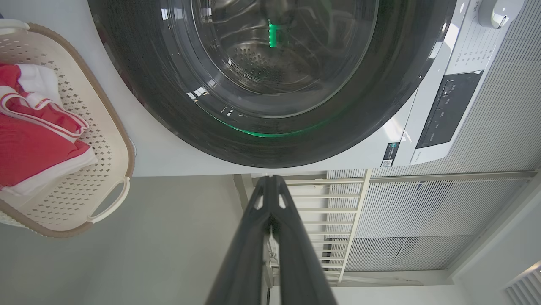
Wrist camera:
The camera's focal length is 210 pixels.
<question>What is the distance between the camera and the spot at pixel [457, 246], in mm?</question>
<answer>The spot at pixel [457, 246] sits about 2144 mm away.</answer>
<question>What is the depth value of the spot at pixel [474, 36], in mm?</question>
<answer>Maybe 411 mm.</answer>
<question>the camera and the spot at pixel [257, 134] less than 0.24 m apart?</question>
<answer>No</answer>
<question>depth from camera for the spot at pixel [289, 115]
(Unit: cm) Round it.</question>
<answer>The depth is 43 cm.</answer>
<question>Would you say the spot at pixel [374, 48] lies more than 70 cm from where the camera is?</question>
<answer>No</answer>
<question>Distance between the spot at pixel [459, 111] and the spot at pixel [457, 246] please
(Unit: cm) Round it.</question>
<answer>About 251 cm apart.</answer>
